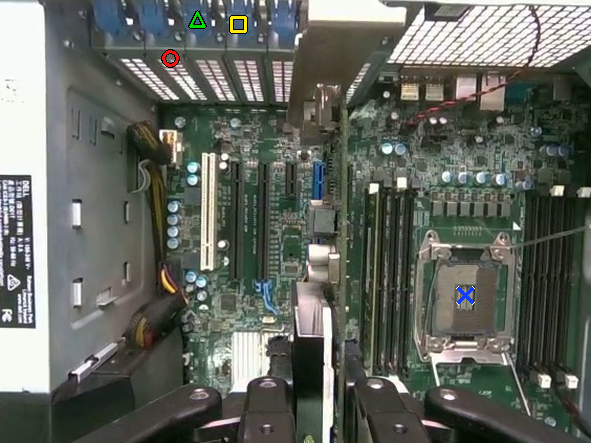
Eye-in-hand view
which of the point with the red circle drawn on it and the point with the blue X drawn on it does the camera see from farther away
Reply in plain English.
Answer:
Checking the point with the red circle drawn on it against the point with the blue X drawn on it, the farther from the camera turns out to be the point with the blue X drawn on it.
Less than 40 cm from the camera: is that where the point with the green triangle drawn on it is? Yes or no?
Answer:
Yes.
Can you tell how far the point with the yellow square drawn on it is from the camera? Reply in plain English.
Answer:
From the viewpoint of this photo, the point with the yellow square drawn on it is 19.2 cm away.
